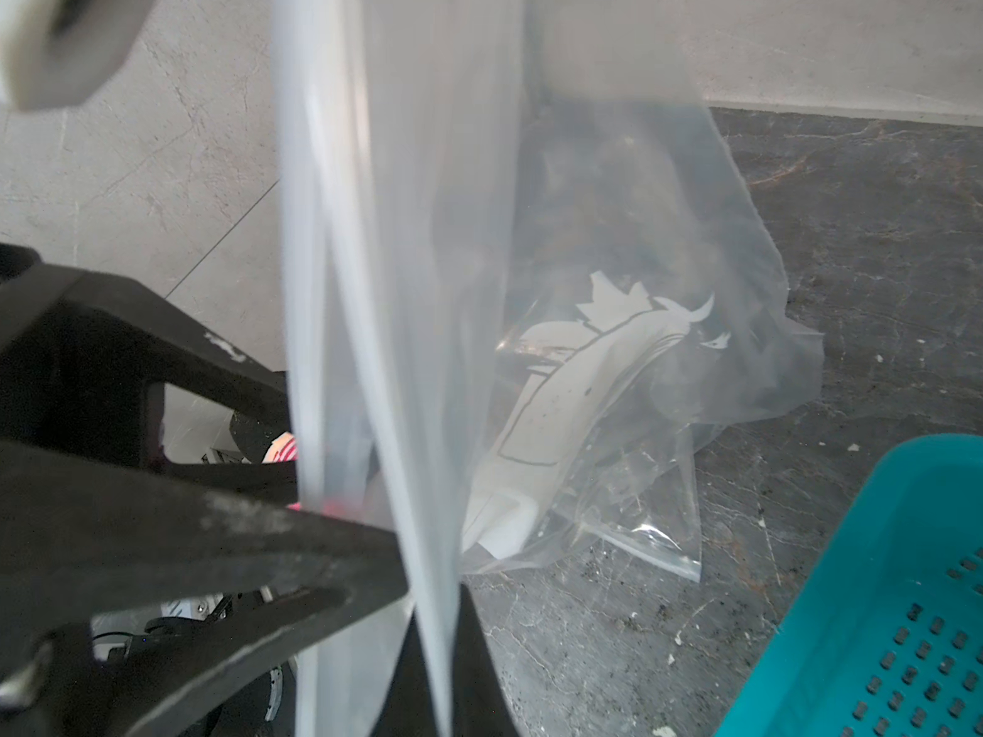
Moving straight along its axis, the tool tip reaches the level of the basket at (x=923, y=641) after 3.3 inches.
To line the gripper up with the basket, it needs to move 10.1 inches right.
